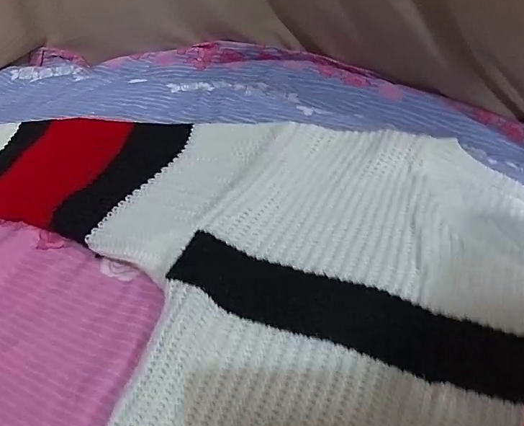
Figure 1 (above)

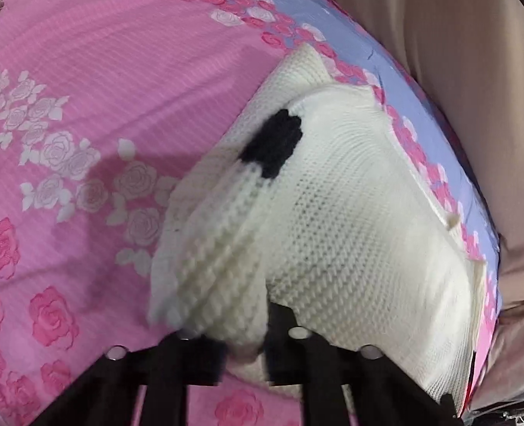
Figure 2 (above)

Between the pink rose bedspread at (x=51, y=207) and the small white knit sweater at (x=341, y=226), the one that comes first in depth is the pink rose bedspread.
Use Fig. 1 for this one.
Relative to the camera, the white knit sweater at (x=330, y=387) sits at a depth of 21.7 centimeters.
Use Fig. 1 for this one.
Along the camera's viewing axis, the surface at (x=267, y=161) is 34.2 centimeters out.
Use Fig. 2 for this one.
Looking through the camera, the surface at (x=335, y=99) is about 16.5 centimeters away.
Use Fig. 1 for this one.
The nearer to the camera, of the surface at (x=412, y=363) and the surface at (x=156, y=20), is the surface at (x=412, y=363).
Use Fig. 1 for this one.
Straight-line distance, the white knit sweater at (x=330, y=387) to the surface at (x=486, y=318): 11.3 centimeters.
